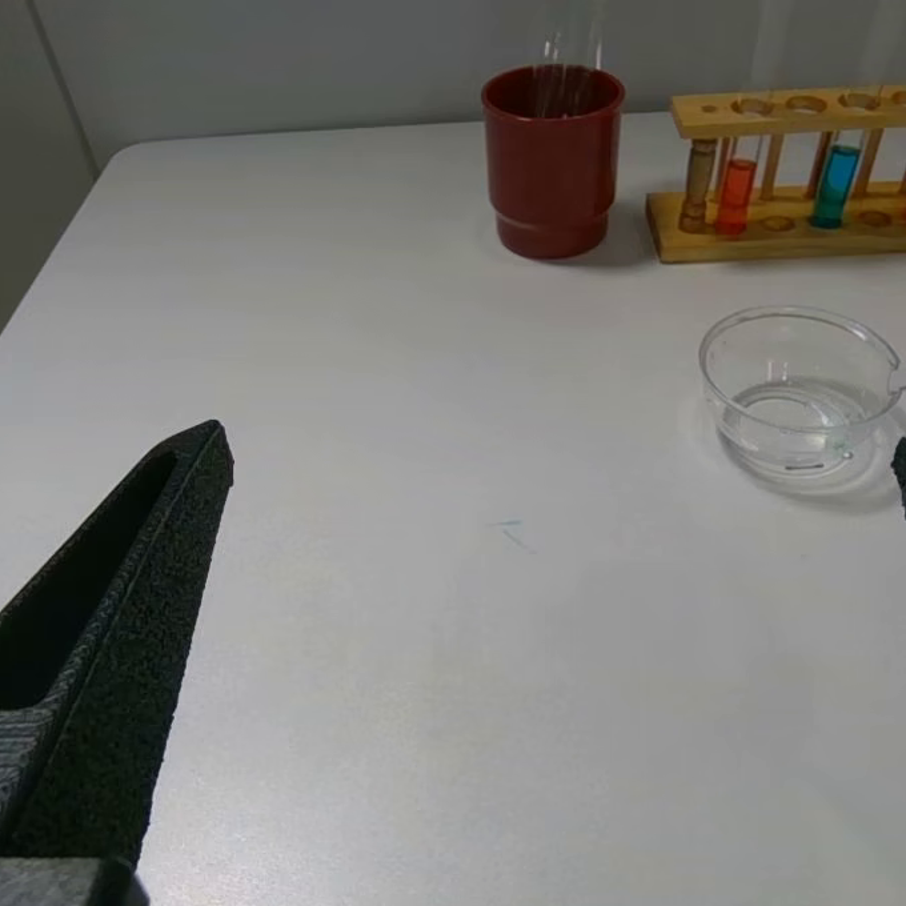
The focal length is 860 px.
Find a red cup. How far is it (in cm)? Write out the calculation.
Location: (552, 155)
Edges: (488, 162), (616, 162)
Apparent span = 616 - 488 = 128 px
Actual span ≈ 7.3 cm
Depth = focal length · actual span / apparent span = 860 · 7.3 / 128 = 49.0 cm
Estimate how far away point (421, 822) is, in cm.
28.6
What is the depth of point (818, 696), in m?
0.310
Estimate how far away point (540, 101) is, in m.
0.513
